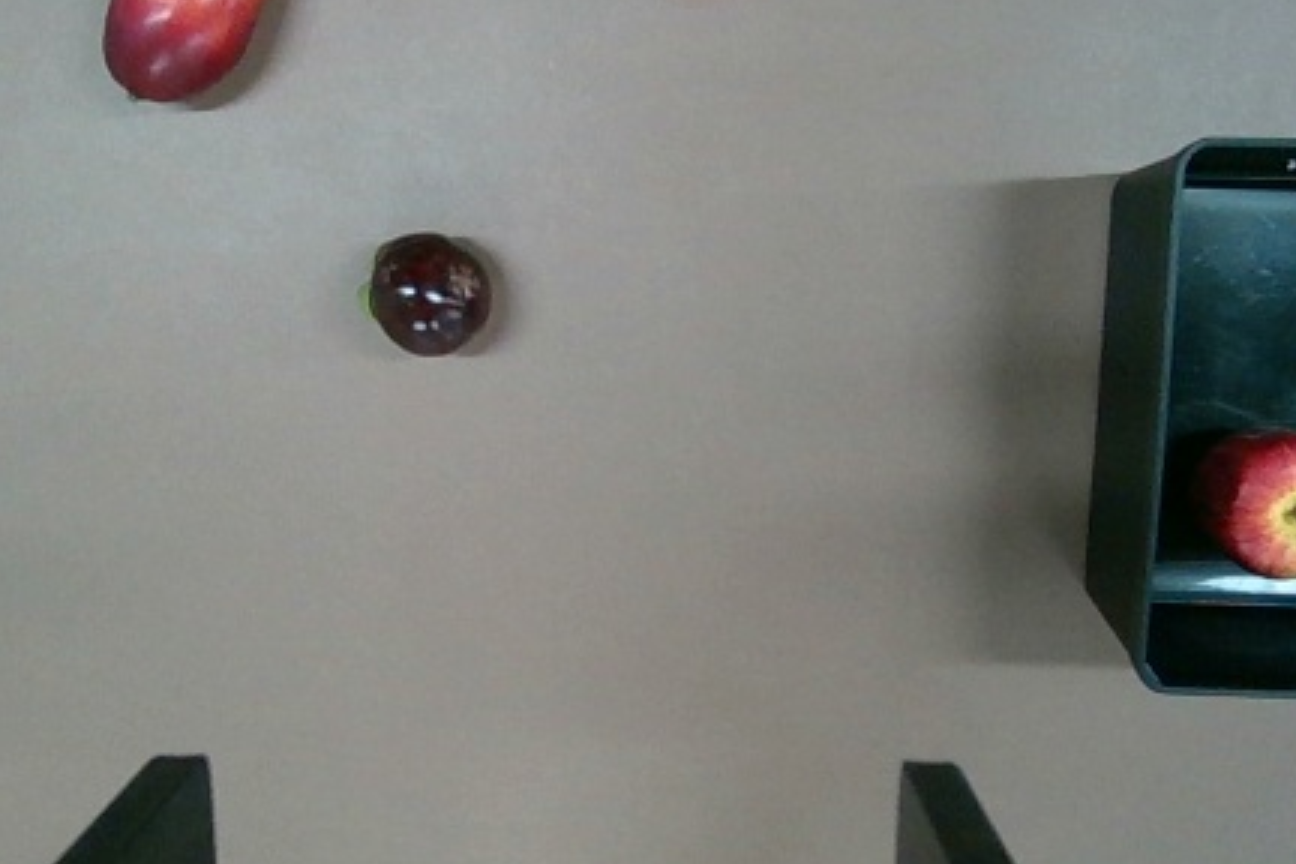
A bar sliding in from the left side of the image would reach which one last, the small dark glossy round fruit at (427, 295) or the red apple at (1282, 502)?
The red apple.
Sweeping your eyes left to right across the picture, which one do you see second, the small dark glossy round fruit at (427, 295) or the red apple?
The red apple.
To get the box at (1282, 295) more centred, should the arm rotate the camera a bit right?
Yes.
